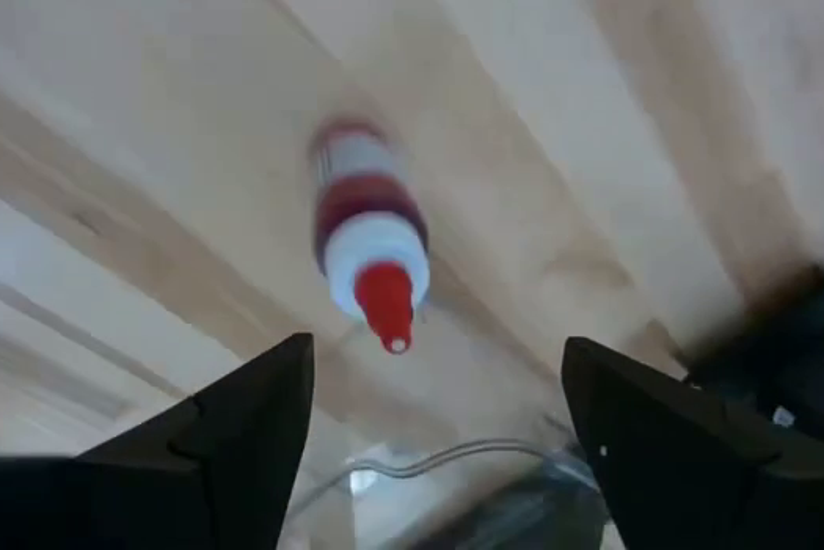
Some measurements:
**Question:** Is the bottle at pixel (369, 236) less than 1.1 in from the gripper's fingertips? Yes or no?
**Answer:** No

